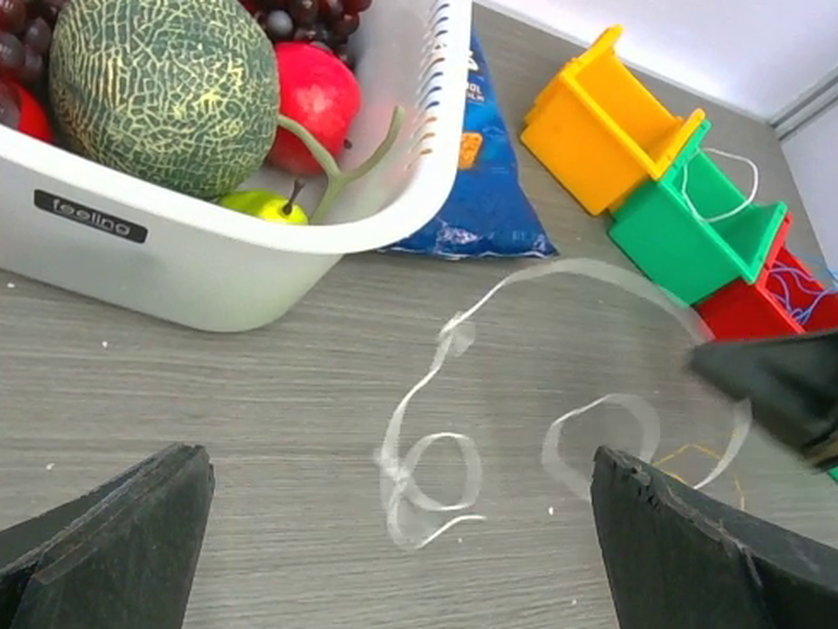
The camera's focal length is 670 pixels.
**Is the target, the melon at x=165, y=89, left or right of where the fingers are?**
left

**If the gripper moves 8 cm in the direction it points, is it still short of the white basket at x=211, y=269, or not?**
Yep

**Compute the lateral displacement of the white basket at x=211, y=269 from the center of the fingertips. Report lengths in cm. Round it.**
9 to the left

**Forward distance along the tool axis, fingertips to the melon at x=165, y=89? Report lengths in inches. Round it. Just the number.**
9

